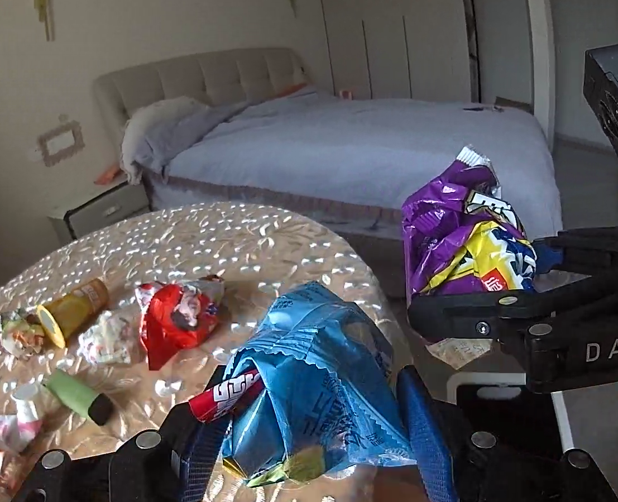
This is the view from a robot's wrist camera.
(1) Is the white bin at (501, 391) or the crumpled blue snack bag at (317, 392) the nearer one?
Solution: the crumpled blue snack bag
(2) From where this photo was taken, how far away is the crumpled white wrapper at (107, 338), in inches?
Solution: 10.2 in
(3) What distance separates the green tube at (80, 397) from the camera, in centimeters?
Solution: 21.0 cm
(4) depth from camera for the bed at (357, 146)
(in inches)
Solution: 39.7 in
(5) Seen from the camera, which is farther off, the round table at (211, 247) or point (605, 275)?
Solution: the round table at (211, 247)
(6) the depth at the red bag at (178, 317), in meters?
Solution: 0.268 m
